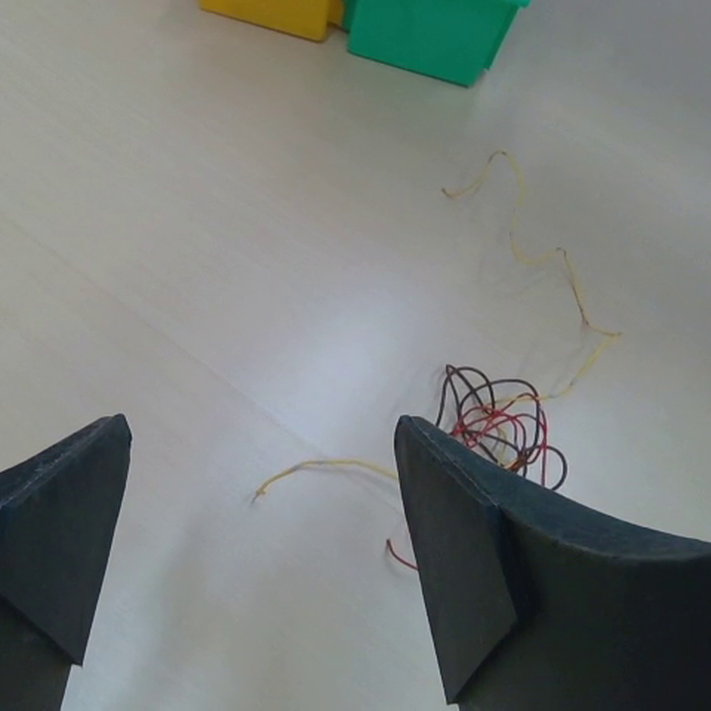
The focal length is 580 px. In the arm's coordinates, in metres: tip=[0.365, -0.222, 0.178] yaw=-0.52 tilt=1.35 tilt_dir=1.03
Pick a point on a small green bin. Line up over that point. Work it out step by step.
Small green bin: pixel (449, 40)
Spot straight below the gripper: (247, 537)
Error right in the image ≈ 0.136 m
Error up in the image ≈ 0.337 m
Image right, in the arm's axes = (cos(yaw), sin(yaw)) = (cos(-0.52), sin(-0.52)) = (0.868, -0.497)
Image up, in the arm's axes = (-sin(yaw), cos(yaw)) = (0.497, 0.868)
Move = error right · image right + error up · image up = 0.136 · (0.868, -0.497) + 0.337 · (0.497, 0.868) = (0.286, 0.225) m
New position = tip + move = (0.365, -0.222) + (0.286, 0.225) = (0.651, 0.003) m
Length of the move = √(0.286² + 0.225²) = 0.364 m
Already lined up (within 0.02 m)? 0.364 ≥ 0.02, so no
